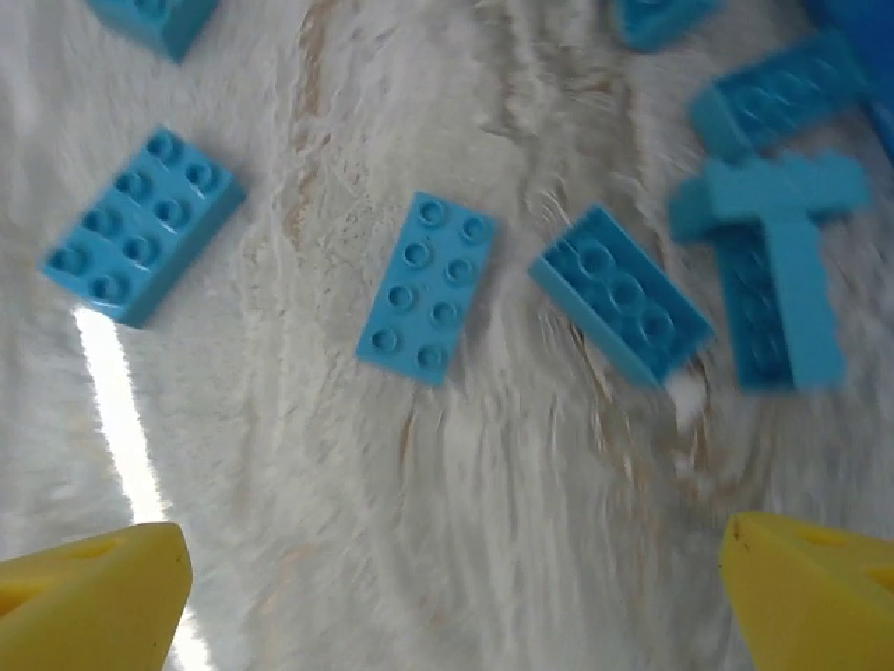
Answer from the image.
* **forward distance from fingertips along the approach axis to the light blue brick at (768, 101):** 16 cm
* **in-hand camera vertical offset from the gripper axis to the light blue brick at (768, 101):** Up 6 cm
* **the blue lego at (159, 213) forward offset from the gripper tips along the approach axis:** 11 cm
* **the blue lego at (159, 213) sideways correction:** Left 10 cm
* **wrist cam up-down from the gripper axis to the blue lego at (159, 213):** Up 3 cm
